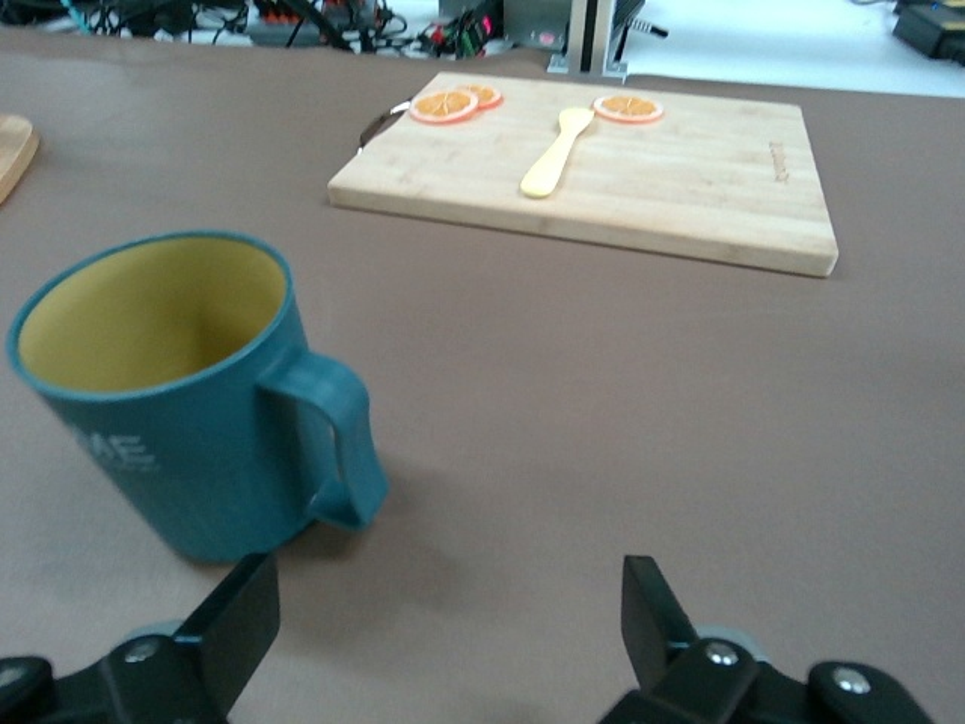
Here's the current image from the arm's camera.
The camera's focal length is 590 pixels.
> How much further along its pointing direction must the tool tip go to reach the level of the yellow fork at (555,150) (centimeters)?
27.8 centimeters.
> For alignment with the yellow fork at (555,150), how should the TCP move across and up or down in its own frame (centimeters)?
6.0 centimeters right / 19.7 centimeters up.
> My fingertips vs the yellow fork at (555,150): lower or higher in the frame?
Lower.
